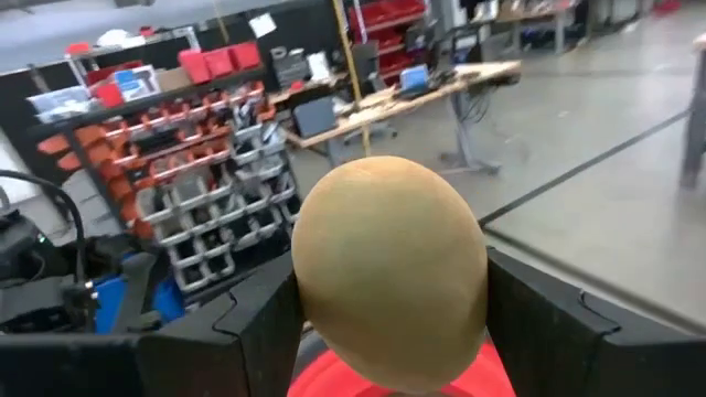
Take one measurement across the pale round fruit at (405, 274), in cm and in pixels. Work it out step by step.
Real size ≈ 4.8 cm
Endpoints: (296, 274), (487, 274)
Size in pixels = 487 - 296 = 191 px
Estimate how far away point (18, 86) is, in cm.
354.7
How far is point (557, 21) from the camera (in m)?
5.449
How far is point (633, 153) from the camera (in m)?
2.575
